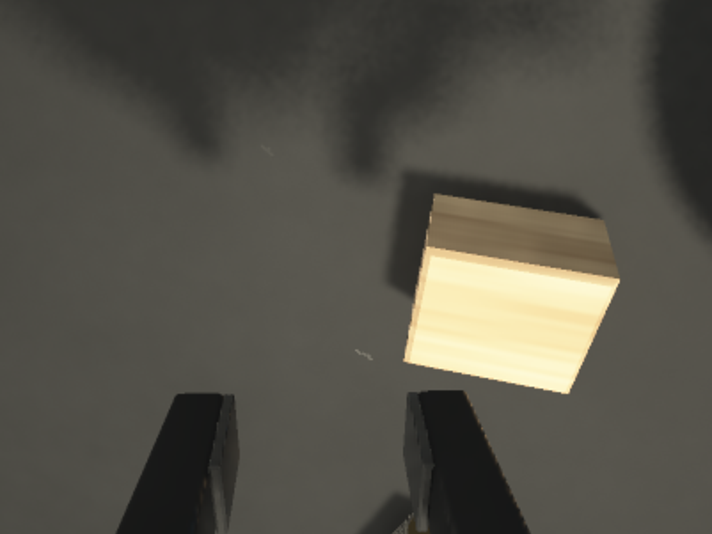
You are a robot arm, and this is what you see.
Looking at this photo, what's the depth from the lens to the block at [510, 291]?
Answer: About 13.2 cm
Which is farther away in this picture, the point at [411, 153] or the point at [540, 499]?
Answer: The point at [540, 499]
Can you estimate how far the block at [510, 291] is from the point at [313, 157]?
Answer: About 5.7 cm
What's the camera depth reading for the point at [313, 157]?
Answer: About 15.1 cm
